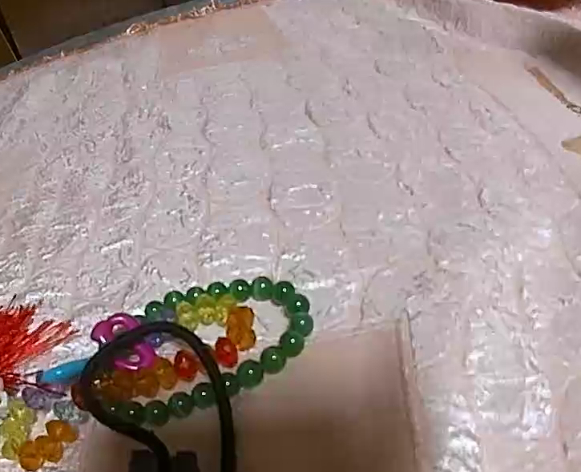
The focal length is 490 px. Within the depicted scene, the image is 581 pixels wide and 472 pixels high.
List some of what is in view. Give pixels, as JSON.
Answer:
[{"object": "green bead bracelet", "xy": [264, 353]}]

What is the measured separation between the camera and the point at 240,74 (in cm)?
31.3

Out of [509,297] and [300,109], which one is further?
[300,109]

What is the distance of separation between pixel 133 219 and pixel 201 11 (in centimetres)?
34.2

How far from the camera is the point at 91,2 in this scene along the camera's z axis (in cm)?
87.4

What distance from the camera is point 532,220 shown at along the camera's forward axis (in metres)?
0.170

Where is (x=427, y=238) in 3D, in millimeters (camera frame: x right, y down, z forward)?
(49, -1, 170)

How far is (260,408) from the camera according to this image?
4.99 inches

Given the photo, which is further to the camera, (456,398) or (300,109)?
(300,109)

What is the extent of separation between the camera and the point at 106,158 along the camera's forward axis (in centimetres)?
26.1

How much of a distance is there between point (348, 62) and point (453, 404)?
23.7cm

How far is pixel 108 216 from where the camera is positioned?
0.703ft

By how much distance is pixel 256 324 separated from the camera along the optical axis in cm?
14.9

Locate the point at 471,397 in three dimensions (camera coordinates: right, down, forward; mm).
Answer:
(50, 39, 120)

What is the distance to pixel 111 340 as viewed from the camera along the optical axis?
0.469 feet

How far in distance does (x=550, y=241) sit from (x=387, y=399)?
8.9 cm
